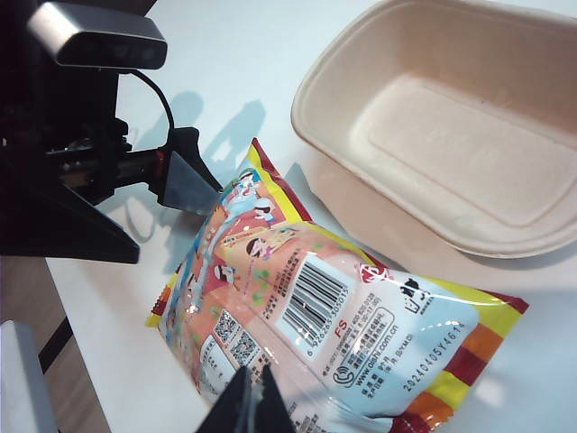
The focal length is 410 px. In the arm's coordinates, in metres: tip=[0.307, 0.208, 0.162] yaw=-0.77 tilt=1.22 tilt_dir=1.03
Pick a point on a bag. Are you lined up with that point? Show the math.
Bag: at (315, 317)
Going straight down, the gripper lands at: (374, 420)
Error right in the picture ≈ -0.015 m
Error up in the picture ≈ 0.036 m
Picture right, in the arm's axes = (cos(yaw), sin(yaw)) = (cos(-0.77), sin(-0.77)) = (0.718, -0.696)
Picture up, in the arm's axes = (-sin(yaw), cos(yaw)) = (0.696, 0.718)
Move = error right × picture right + error up × picture up = -0.015 × (0.718, -0.696) + 0.036 × (0.696, 0.718) = (0.014, 0.036) m
Goal = tip + move = (0.307, 0.208) + (0.014, 0.036) = (0.321, 0.244) m
Distance to move = √(0.014² + 0.036²) = 0.039 m
Lined up (within 0.02 m)? 0.039 ≥ 0.02, so no
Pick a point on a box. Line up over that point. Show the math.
Box: at (432, 117)
Going straight down, the gripper lands at: (374, 420)
Error right in the picture ≈ 0.038 m
Error up in the picture ≈ 0.171 m
Picture right, in the arm's axes = (cos(yaw), sin(yaw)) = (cos(-0.77), sin(-0.77)) = (0.718, -0.696)
Picture up, in the arm's axes = (-sin(yaw), cos(yaw)) = (0.696, 0.718)
Move = error right × picture right + error up × picture up = 0.038 × (0.718, -0.696) + 0.171 × (0.696, 0.718) = (0.146, 0.096) m
Goal = tip + move = (0.307, 0.208) + (0.146, 0.096) = (0.453, 0.304) m
Distance to move = √(0.146² + 0.096²) = 0.175 m
Lined up already (within 0.02 m)? 0.175 ≥ 0.02, so no
